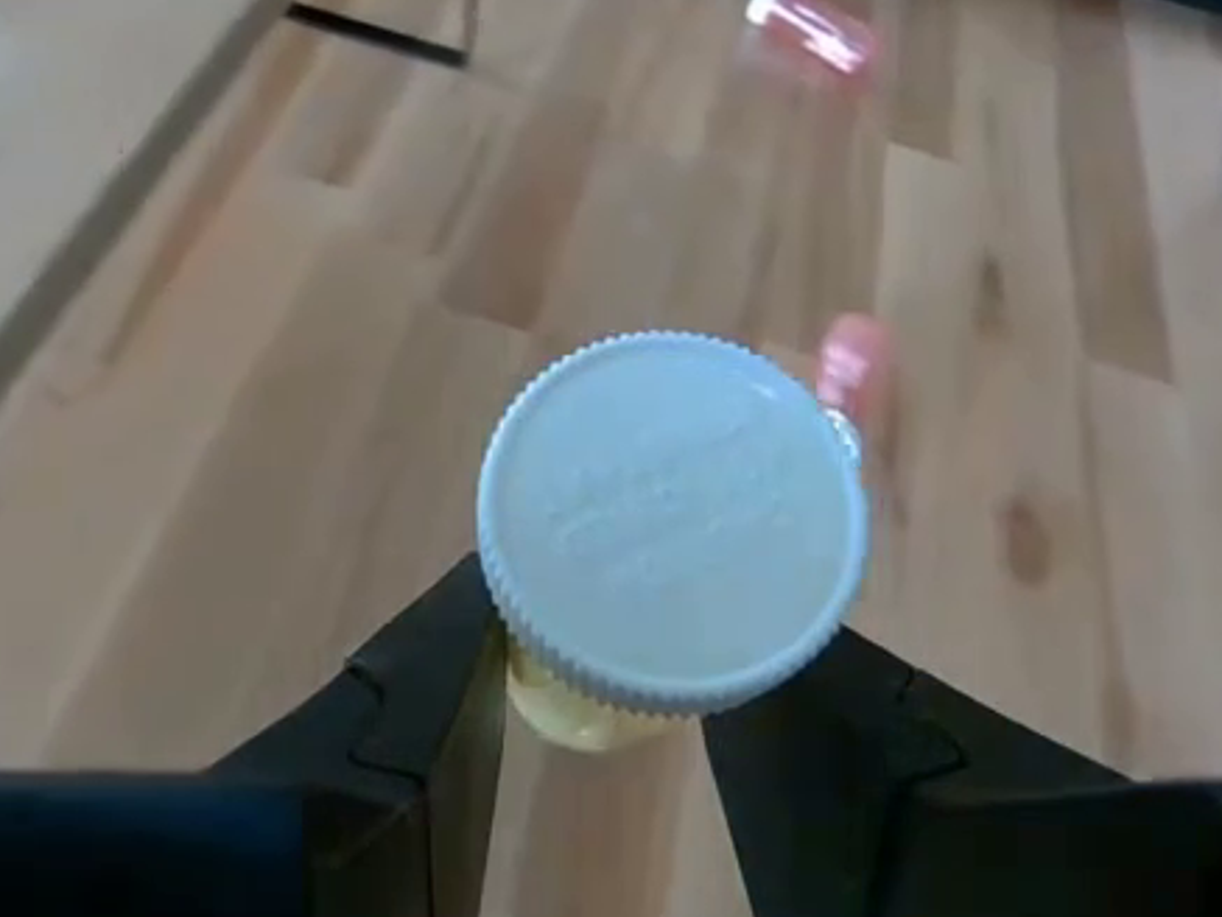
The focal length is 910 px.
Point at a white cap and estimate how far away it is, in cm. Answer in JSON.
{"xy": [672, 504], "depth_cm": 6.9}
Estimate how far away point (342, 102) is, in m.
0.40
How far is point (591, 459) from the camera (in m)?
0.07
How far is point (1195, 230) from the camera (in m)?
0.43
